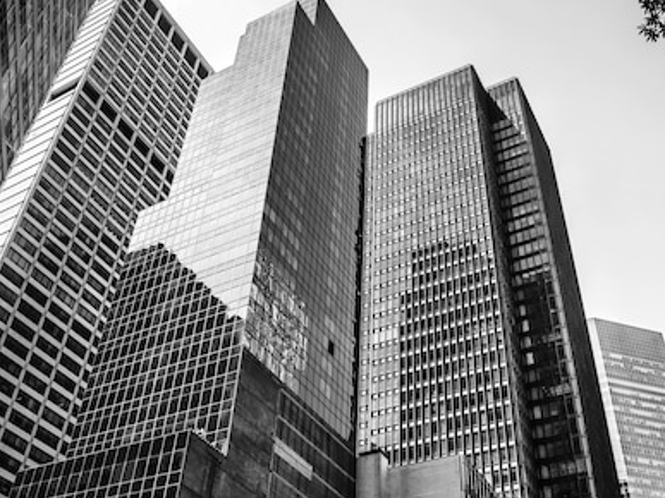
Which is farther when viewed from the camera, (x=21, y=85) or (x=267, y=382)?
(x=267, y=382)

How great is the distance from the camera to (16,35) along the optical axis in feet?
154

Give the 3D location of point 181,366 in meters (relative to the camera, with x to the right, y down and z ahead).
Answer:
(-16.11, 12.53, 77.40)

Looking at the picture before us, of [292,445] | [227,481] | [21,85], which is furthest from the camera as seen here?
[292,445]

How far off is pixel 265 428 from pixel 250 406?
107 inches

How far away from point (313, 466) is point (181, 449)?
21179 mm

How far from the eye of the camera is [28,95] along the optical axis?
55011 millimetres

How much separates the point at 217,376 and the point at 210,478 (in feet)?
44.8

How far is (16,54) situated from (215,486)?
3662 cm

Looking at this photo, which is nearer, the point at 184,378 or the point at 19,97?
the point at 19,97

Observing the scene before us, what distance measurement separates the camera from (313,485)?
7486cm

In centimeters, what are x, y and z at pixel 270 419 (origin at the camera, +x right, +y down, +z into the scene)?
(-610, 1675, 7142)

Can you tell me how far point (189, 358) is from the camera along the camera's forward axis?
77.2 meters

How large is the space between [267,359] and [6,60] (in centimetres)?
4147

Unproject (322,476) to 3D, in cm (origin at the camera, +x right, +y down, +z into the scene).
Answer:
(-114, 2407, 7713)

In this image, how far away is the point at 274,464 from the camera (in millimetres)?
69187

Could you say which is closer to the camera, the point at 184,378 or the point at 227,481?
the point at 227,481

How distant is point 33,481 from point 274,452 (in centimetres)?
2233

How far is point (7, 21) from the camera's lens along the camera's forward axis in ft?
146

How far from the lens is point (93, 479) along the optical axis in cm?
6283

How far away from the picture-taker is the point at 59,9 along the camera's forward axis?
57074 mm

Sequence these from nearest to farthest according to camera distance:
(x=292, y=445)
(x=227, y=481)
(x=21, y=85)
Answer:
(x=21, y=85) → (x=227, y=481) → (x=292, y=445)

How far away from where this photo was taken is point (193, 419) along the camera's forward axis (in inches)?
2735
